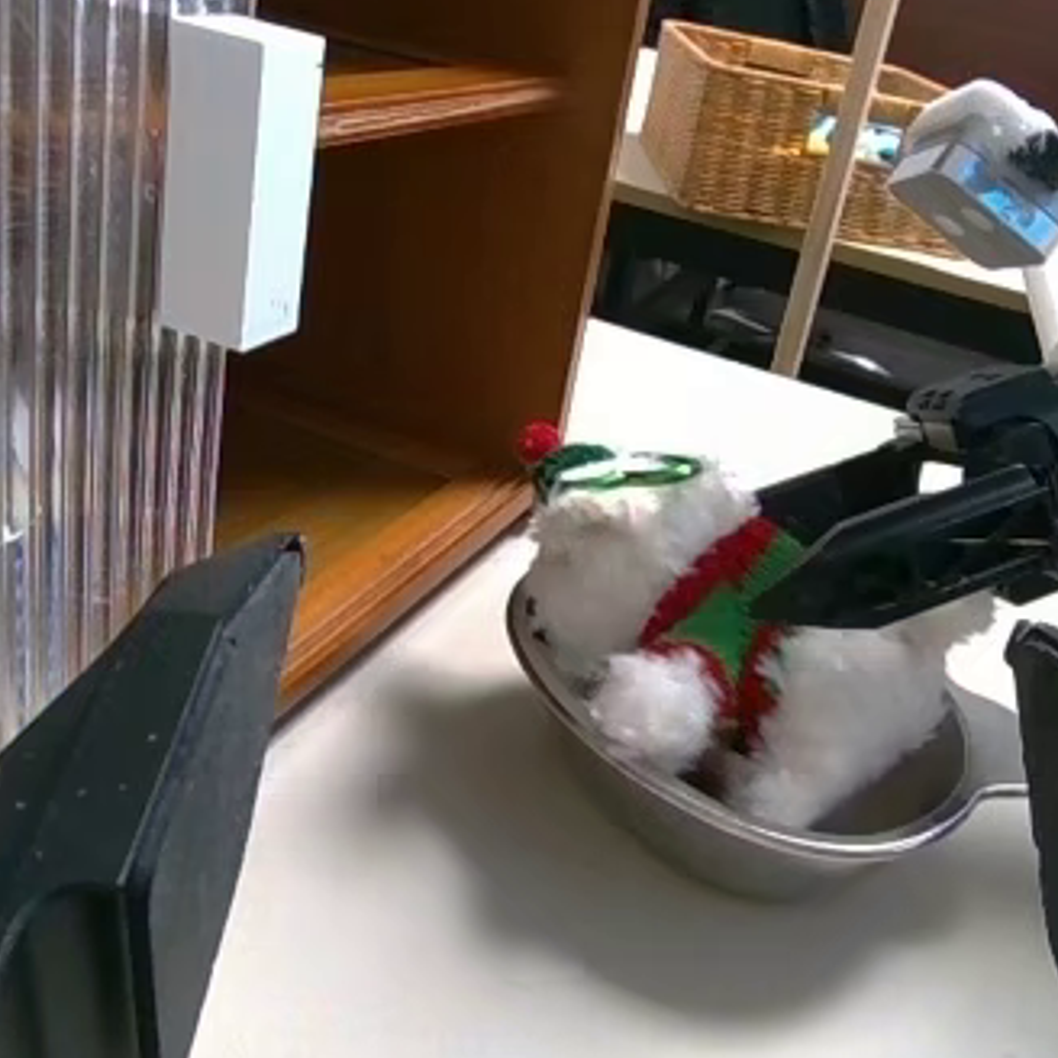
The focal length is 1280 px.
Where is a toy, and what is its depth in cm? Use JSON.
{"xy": [653, 546], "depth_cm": 34.4}
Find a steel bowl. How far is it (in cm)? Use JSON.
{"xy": [766, 862], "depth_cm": 31.4}
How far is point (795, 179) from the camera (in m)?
1.02
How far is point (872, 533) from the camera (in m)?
0.32
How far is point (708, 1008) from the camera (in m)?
0.30
